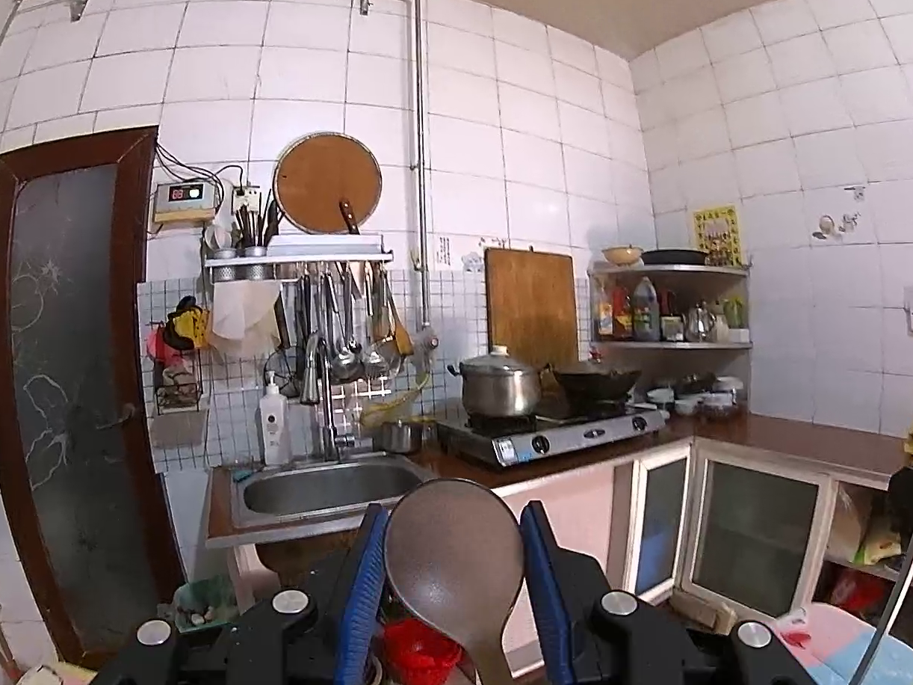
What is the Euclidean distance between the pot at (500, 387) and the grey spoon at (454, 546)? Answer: About 1213 millimetres
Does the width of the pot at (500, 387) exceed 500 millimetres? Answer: No
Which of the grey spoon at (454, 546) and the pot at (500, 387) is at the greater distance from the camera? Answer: The pot
